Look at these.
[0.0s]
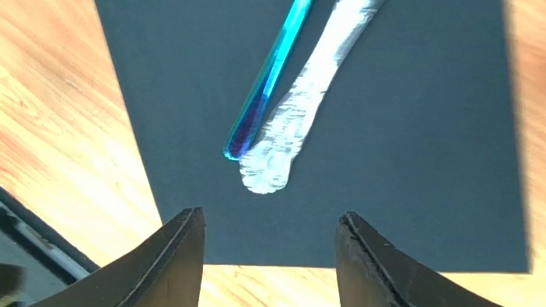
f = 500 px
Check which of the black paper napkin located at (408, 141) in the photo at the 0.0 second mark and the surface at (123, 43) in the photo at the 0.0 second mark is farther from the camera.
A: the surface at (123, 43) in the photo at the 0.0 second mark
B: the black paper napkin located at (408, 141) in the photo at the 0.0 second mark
A: the surface at (123, 43) in the photo at the 0.0 second mark
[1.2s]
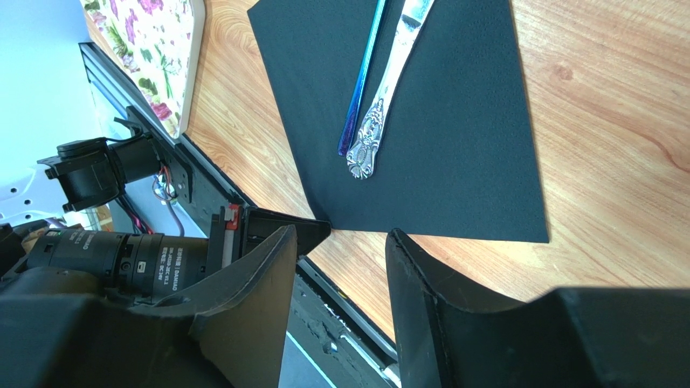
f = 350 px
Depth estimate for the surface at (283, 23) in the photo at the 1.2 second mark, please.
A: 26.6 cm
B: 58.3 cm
A: 26.6 cm
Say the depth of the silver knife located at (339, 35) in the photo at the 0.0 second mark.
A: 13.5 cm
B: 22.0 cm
B: 22.0 cm
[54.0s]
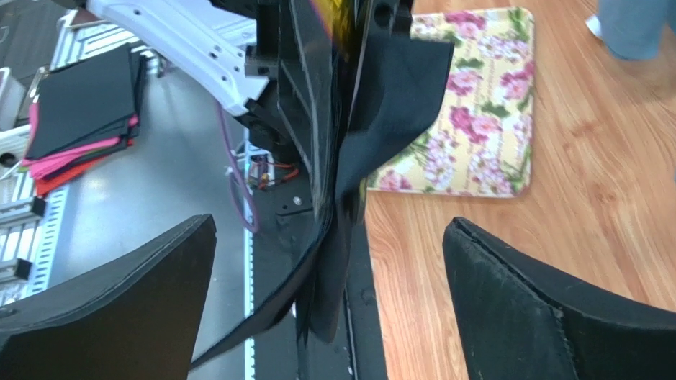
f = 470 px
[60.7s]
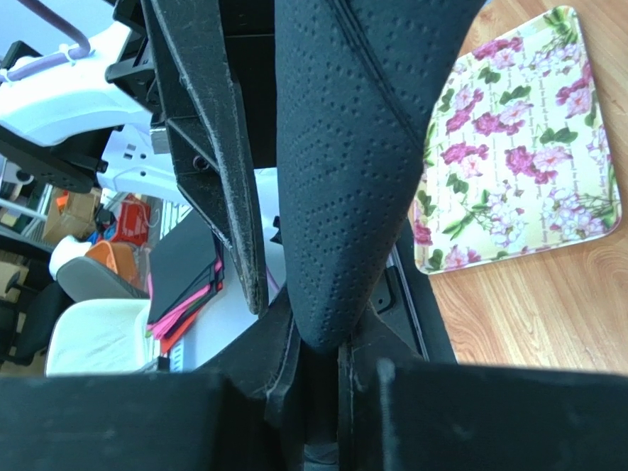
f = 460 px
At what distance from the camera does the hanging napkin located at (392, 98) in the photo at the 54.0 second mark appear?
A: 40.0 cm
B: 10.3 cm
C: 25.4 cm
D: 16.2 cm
D: 16.2 cm
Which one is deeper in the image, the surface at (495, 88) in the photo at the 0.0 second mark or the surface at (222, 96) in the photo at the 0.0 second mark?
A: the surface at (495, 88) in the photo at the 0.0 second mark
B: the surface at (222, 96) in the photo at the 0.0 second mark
B: the surface at (222, 96) in the photo at the 0.0 second mark
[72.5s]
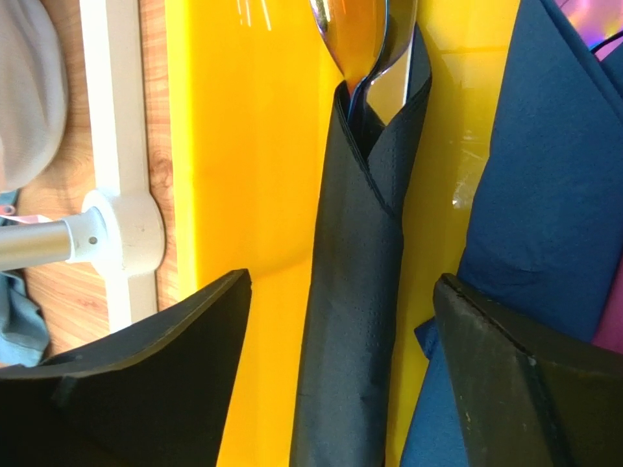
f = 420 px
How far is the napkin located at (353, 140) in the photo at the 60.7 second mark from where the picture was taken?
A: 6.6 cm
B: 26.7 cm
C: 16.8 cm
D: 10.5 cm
A: 6.6 cm
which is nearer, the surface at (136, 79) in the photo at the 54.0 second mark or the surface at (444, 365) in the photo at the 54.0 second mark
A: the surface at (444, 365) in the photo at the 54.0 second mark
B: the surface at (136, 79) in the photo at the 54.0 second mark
A: the surface at (444, 365) in the photo at the 54.0 second mark
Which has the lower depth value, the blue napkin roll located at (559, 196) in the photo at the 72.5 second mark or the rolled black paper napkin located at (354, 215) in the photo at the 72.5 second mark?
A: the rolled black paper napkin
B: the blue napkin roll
B: the blue napkin roll
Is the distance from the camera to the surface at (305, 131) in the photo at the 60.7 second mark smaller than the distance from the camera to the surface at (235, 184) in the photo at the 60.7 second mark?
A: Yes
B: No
A: Yes
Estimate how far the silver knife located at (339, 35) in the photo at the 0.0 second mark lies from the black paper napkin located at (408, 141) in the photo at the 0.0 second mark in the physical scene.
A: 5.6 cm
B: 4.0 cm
A: 5.6 cm
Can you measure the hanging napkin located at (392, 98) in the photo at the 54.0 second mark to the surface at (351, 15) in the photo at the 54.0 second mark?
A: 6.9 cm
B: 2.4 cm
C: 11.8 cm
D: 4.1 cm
D: 4.1 cm
